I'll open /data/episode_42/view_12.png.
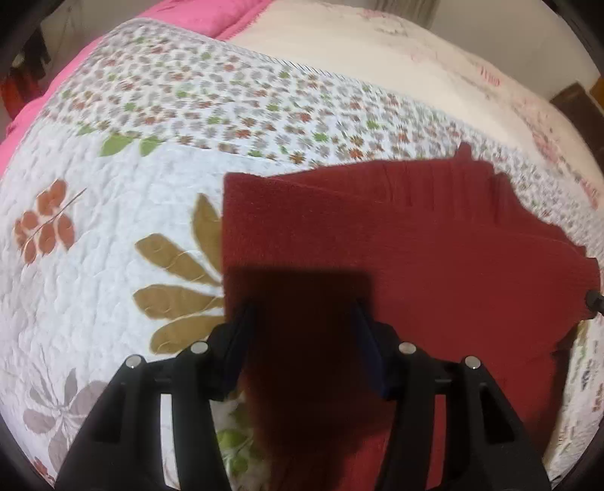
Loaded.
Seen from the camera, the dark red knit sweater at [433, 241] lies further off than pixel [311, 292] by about 1.2 inches.
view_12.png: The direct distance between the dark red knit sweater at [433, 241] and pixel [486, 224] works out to 3.5 inches.
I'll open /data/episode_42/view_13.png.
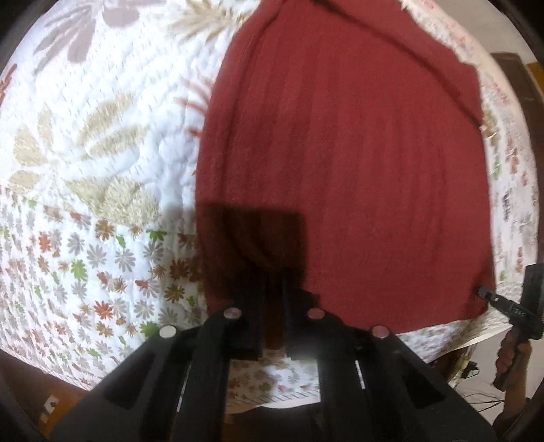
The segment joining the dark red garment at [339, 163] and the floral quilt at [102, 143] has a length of 6.1 inches.
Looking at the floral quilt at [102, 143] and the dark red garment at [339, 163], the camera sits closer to the floral quilt.
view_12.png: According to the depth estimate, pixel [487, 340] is 5.8 inches from the camera.
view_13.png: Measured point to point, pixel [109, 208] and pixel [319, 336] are 4.8 inches apart.
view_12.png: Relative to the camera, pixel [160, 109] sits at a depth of 6.3 inches.
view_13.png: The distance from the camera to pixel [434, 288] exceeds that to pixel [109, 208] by 3.5 inches.
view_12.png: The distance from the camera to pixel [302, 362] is 4.6 inches.
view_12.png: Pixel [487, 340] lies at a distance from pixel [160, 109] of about 14.7 inches.
